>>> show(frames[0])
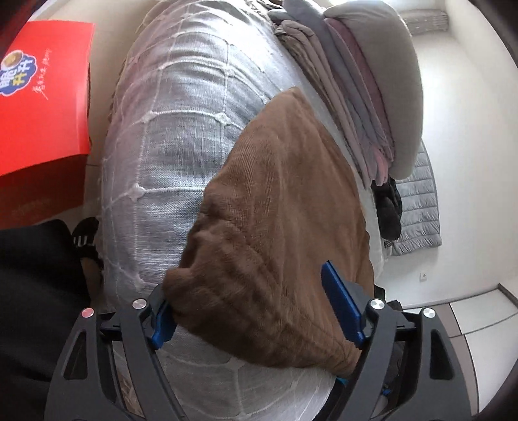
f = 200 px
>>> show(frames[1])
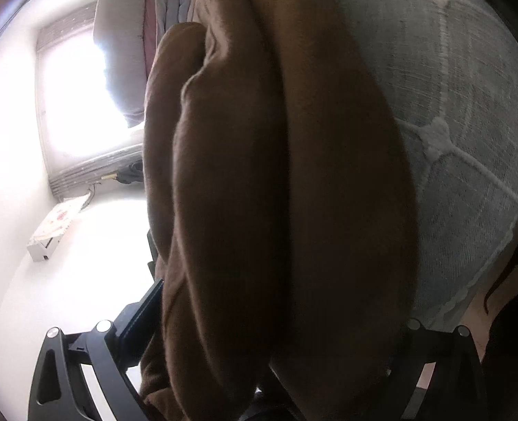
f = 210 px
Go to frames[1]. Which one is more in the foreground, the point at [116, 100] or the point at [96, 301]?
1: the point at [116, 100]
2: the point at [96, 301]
1
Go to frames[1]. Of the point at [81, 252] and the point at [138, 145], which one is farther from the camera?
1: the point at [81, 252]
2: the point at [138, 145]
2
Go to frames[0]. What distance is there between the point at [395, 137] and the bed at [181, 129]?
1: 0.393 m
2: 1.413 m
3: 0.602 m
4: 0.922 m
4
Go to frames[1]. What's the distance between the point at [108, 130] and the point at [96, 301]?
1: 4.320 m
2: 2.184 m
2
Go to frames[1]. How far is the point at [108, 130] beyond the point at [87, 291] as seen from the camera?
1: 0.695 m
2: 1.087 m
2
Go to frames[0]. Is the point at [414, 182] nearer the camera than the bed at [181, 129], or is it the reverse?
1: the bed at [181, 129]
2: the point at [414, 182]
1
